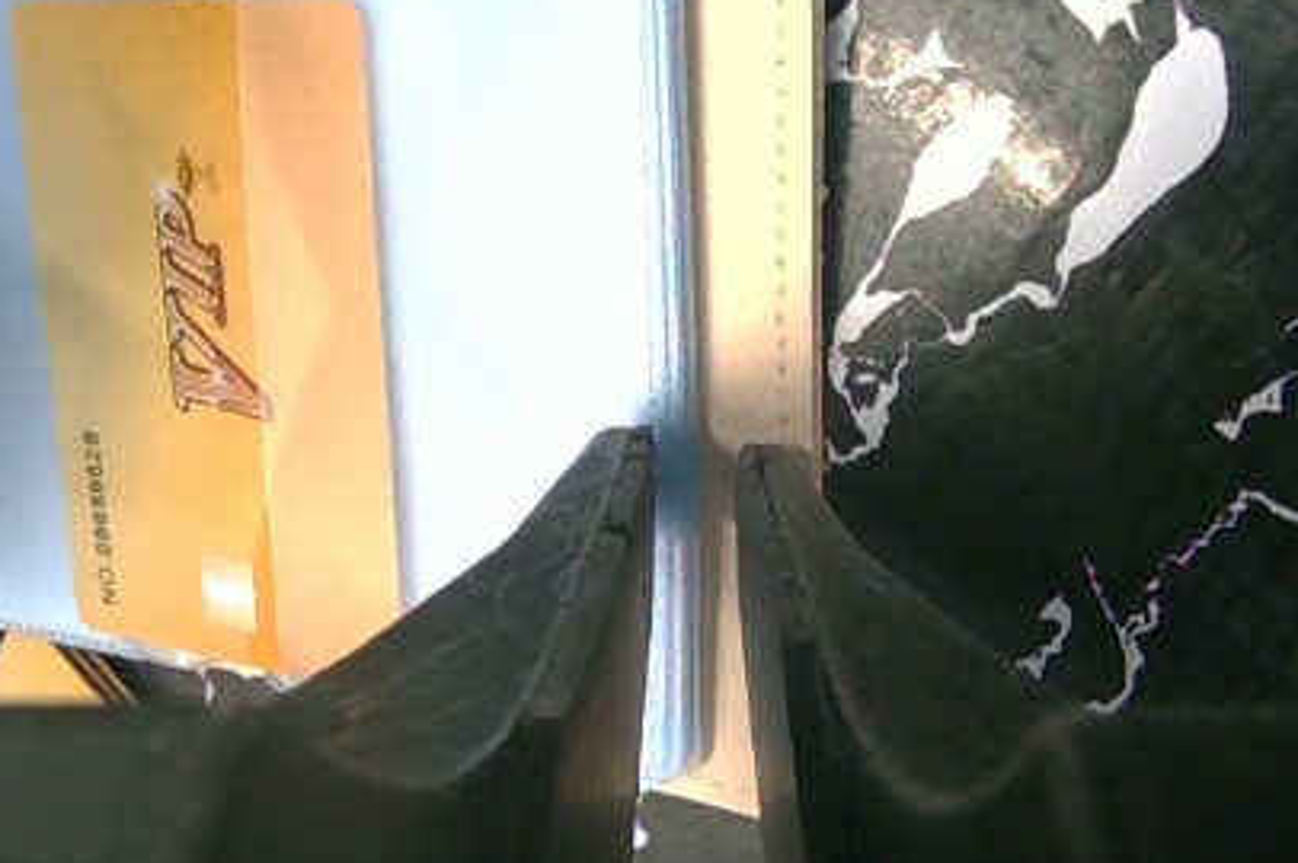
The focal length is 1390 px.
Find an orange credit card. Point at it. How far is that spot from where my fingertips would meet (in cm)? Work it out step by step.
Where the fingertips would meet: pixel (690, 468), depth ≈ 14.9 cm
Orange credit card: pixel (196, 97), depth ≈ 16.4 cm
Ahead = object depth − fingertip depth = 16.4 − 14.9 = 1.5 cm
Right of the fingertips ≈ -5.9 cm
Down from the fingertips ≈ -4.2 cm
Total distance = √(ahead² + right² + down²) = √(1.5² + (-5.9)² + (-4.2)²) = 7.4 cm
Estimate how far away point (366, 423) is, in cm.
16.5
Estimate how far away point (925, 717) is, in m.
0.076
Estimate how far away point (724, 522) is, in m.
0.153
